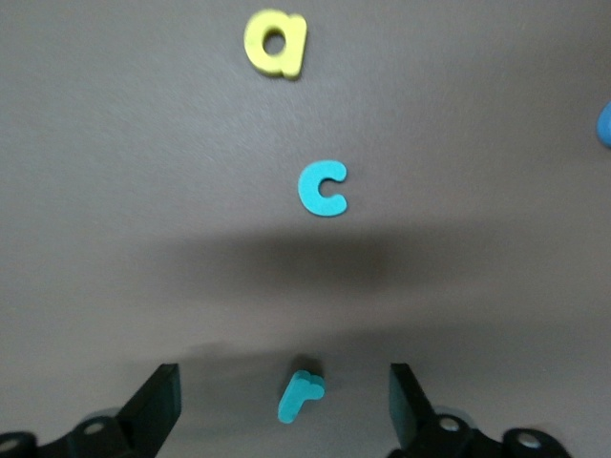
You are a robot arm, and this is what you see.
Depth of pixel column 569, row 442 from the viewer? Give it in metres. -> 0.19m.
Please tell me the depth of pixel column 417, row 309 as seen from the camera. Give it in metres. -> 0.18m.
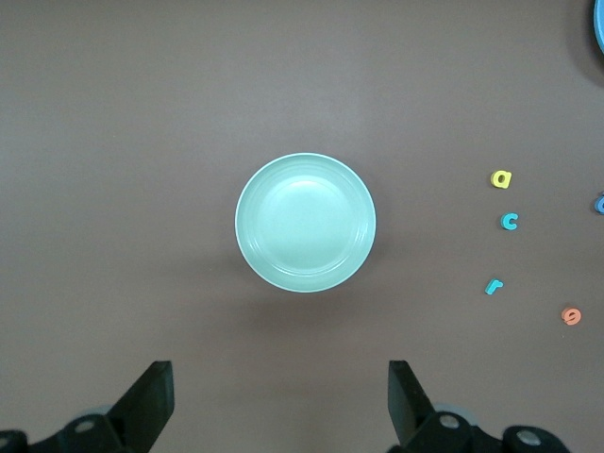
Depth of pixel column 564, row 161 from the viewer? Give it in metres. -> 0.53m.
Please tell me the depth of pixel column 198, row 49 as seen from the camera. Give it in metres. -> 0.50m.
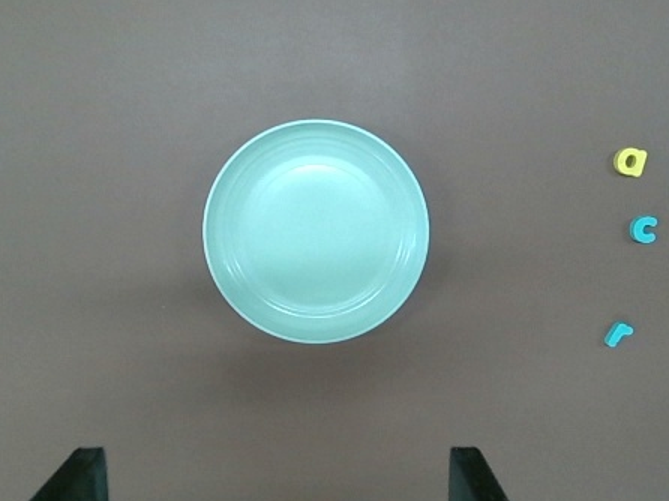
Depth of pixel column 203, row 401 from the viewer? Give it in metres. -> 0.55m.
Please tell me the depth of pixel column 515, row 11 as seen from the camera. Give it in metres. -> 0.51m.
